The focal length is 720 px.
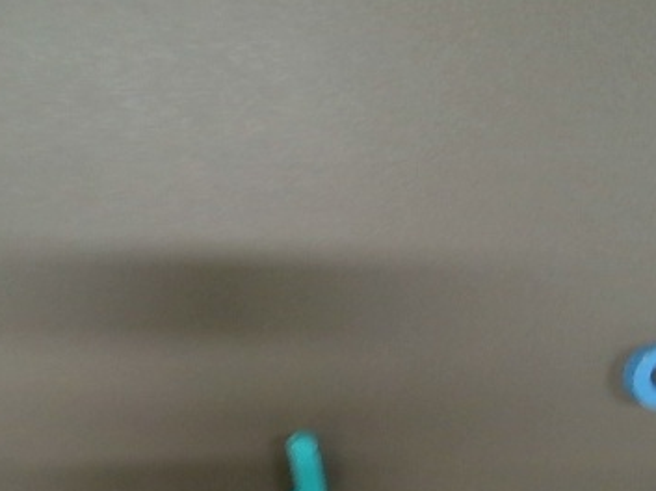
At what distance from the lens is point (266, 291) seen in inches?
10.64

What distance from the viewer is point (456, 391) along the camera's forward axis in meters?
0.29

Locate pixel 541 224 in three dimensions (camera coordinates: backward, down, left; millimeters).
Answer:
(-287, -7, -80)

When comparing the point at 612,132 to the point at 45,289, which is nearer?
the point at 45,289

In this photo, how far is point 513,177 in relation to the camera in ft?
0.93

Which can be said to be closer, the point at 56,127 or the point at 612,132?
the point at 56,127

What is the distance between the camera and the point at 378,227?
0.905ft

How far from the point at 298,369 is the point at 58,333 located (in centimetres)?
9.2

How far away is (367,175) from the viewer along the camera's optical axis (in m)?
0.27

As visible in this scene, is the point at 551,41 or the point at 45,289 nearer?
the point at 45,289

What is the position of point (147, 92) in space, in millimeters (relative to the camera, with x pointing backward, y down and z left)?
(-256, -54, 64)

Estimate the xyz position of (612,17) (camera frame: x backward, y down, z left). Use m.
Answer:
(-0.284, -0.081, -0.102)

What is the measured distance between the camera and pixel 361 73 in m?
0.27

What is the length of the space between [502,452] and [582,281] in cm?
7.5

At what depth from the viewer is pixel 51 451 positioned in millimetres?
260

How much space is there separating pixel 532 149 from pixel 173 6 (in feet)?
0.46

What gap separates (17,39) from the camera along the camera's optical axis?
0.25 meters

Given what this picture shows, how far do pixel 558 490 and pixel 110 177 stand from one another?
0.718 feet

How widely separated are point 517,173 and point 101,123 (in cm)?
15.4

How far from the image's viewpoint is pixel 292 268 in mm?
271

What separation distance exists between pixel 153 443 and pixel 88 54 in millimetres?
144
